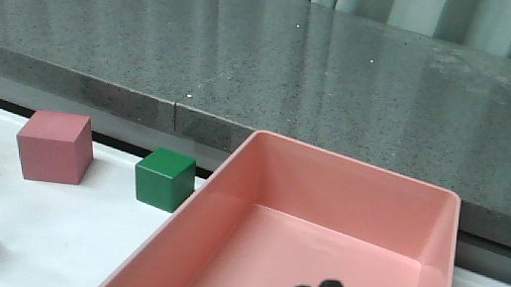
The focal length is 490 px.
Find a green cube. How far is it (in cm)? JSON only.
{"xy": [165, 173], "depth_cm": 54.7}
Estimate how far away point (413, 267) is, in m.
0.565
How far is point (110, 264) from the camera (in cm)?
48.9
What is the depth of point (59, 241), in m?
0.502
